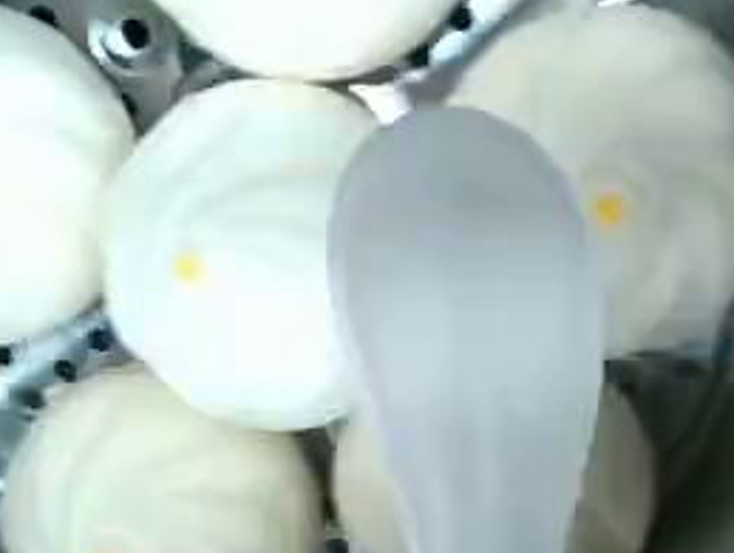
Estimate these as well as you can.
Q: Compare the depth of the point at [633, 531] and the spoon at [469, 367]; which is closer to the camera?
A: spoon at [469, 367]
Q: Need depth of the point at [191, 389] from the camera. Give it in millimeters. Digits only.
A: 256
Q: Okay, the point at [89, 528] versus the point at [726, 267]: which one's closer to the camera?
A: point at [726, 267]
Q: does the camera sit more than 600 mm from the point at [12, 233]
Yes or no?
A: No
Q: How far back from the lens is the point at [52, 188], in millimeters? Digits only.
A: 255
